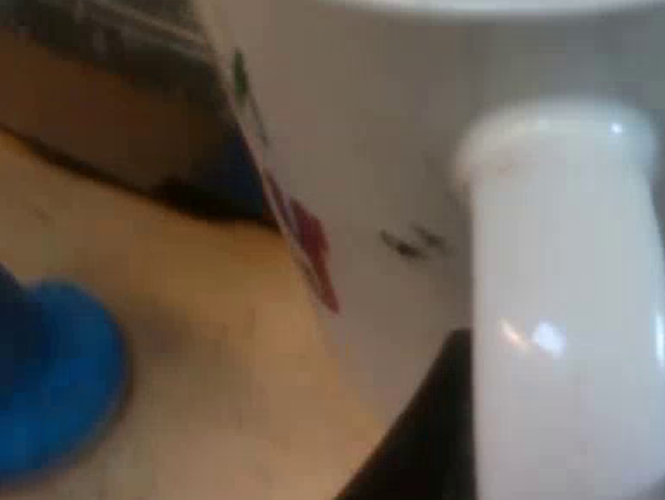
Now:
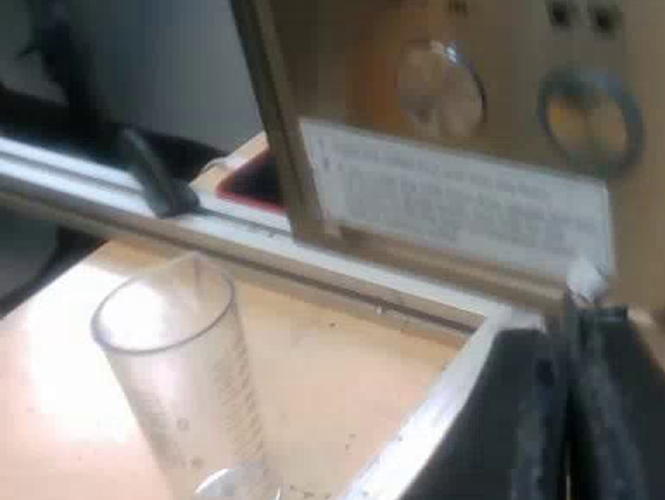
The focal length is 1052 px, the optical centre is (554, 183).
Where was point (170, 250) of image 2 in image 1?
out of view
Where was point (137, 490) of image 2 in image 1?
out of view
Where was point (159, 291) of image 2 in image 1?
out of view
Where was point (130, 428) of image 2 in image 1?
out of view
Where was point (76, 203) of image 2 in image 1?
out of view
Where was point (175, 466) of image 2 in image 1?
out of view
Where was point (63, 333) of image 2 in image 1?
out of view
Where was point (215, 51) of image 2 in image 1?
out of view
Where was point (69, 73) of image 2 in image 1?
out of view
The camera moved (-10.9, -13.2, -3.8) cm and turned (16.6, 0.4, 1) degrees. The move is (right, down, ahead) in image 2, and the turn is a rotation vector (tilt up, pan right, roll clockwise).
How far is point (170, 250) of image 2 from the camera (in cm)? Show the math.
Match in image 1: out of view, so can't triangulate
Depth by eye ~ 63.3 cm
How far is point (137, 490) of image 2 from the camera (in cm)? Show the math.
Match in image 1: out of view, so can't triangulate
Depth by eye ~ 47.9 cm
